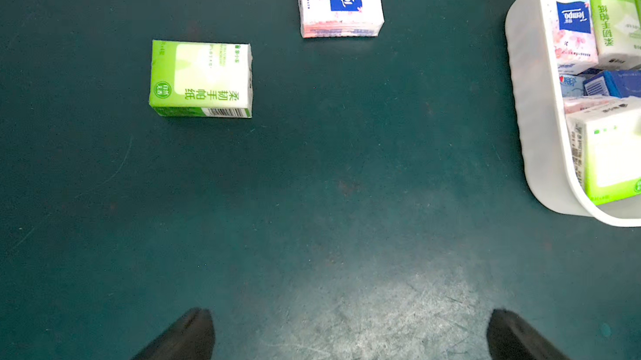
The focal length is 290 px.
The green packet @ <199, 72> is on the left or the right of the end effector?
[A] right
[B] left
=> [B] left
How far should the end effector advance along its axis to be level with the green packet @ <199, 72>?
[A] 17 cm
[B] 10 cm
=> [A] 17 cm
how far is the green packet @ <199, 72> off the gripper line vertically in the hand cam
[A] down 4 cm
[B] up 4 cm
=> [B] up 4 cm
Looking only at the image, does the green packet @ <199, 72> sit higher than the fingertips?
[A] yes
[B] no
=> [A] yes
